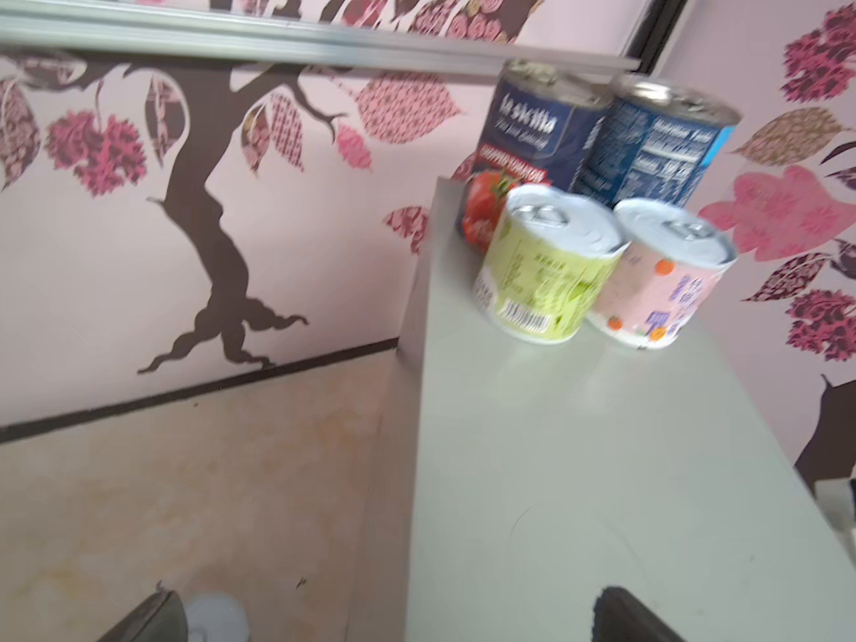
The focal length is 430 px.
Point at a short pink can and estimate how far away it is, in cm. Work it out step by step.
Pixel: (672, 265)
Edges: (645, 347), (681, 209)
Apparent size = sqrt((681 - 645)**2 + (347 - 209)**2) = 143 px
Physical size ~ 9.2 cm
Depth = focal length * physical size / apparent size = 430 * 9.2 / 143 = 27.7 cm
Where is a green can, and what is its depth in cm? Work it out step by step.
Pixel: (560, 240)
Edges: (522, 339), (576, 195)
Apparent size = sqrt((576 - 522)**2 + (339 - 195)**2) = 154 px
Physical size ~ 9.3 cm
Depth = focal length * physical size / apparent size = 430 * 9.3 / 154 = 26.0 cm
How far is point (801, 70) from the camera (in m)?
0.515
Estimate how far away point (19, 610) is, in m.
0.421
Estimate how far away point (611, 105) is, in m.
0.290
